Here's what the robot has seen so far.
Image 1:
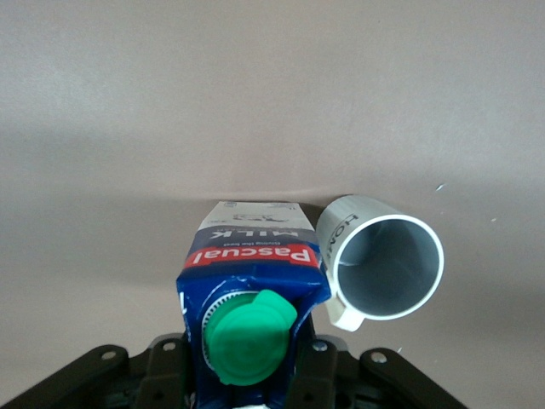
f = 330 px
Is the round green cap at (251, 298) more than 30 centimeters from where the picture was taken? nope
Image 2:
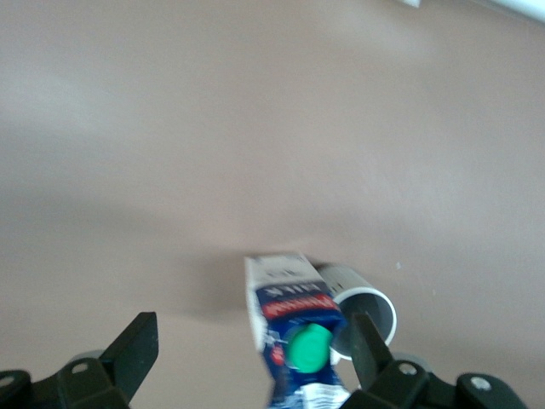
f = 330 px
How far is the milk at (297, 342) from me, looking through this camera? Somewhere near 24.0 centimeters.
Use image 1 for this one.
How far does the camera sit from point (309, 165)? 31.6 centimeters or so.
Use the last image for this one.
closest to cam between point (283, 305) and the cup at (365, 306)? The closer one is point (283, 305).
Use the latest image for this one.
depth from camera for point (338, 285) Point (338, 285) sits about 36.7 centimeters away.
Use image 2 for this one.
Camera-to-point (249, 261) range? 40.9 centimeters.
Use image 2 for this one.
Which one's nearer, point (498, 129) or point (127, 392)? I'd say point (127, 392).
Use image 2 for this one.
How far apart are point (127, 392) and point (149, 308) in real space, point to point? Looks like 31.5 centimeters.
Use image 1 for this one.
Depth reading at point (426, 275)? 25.5 centimeters or so.
